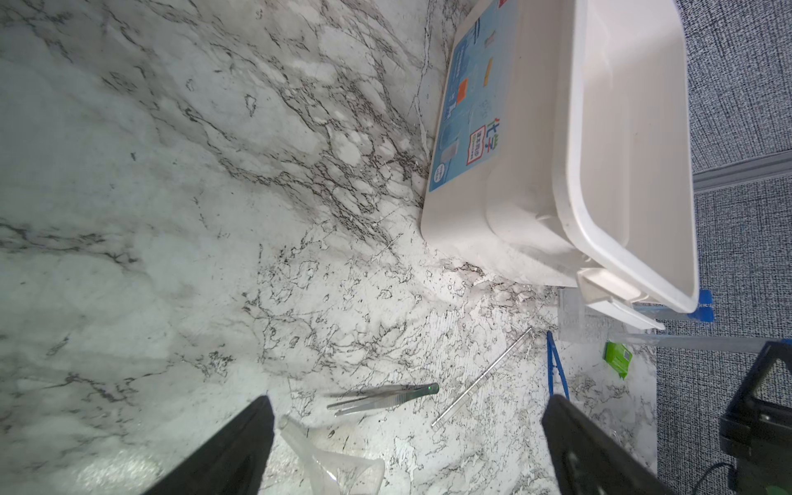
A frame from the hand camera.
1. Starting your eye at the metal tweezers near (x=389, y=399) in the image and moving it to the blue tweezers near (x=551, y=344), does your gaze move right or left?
right
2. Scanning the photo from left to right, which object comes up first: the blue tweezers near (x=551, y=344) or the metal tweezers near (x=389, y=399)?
the metal tweezers
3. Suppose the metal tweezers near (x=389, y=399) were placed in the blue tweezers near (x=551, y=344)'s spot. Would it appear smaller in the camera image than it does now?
yes
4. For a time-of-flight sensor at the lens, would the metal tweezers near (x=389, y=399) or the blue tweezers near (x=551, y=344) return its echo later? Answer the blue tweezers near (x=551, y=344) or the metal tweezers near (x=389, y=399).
the blue tweezers
